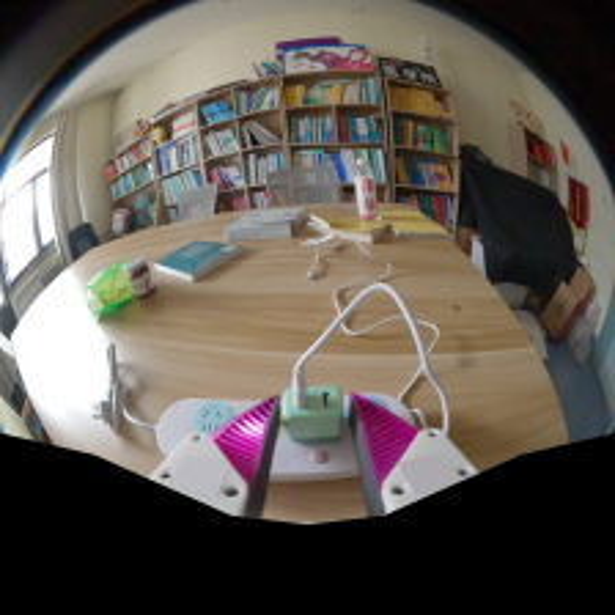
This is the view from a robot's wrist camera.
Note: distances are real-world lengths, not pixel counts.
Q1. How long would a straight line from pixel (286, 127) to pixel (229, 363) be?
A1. 195.2 cm

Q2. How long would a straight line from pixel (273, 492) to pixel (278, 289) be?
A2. 33.8 cm

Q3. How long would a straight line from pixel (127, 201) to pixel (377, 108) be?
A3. 290.8 cm

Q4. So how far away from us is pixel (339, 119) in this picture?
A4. 149.2 cm

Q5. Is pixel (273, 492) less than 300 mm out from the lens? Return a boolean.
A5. true

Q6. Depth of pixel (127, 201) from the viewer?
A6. 209.2 cm

